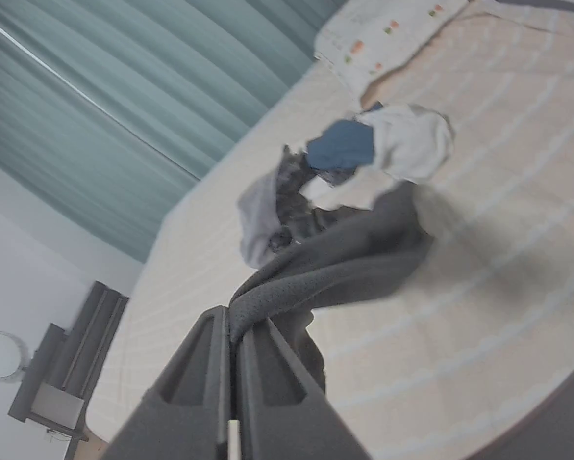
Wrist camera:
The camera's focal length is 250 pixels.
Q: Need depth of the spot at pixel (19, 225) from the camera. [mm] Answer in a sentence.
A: Seen from the camera, the spot at pixel (19, 225) lies at a depth of 1720 millimeters.
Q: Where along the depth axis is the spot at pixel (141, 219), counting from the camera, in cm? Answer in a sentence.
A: The spot at pixel (141, 219) has a depth from the camera of 223.3 centimeters.
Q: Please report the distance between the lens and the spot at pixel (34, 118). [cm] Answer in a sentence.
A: The camera is separated from the spot at pixel (34, 118) by 130.9 centimeters.
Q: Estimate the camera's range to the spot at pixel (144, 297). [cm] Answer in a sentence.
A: From the viewpoint of this photo, the spot at pixel (144, 297) is 116.0 centimeters away.
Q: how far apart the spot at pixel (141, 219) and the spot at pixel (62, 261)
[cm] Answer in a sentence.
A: The segment joining the spot at pixel (141, 219) and the spot at pixel (62, 261) has a length of 109.0 centimeters.
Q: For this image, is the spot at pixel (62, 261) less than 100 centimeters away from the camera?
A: no
